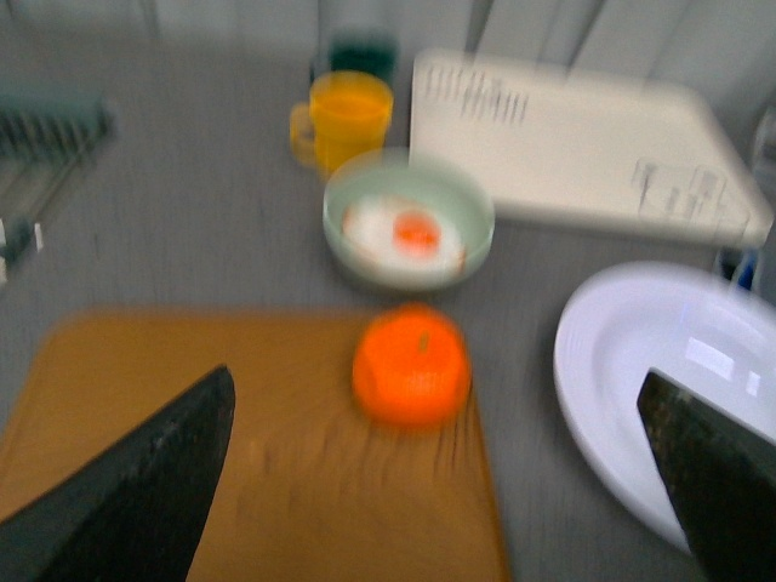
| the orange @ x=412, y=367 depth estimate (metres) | 0.285 |
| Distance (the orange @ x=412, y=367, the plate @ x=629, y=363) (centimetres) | 19.9 |
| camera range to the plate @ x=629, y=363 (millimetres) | 378 |
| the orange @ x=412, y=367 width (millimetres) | 71 |
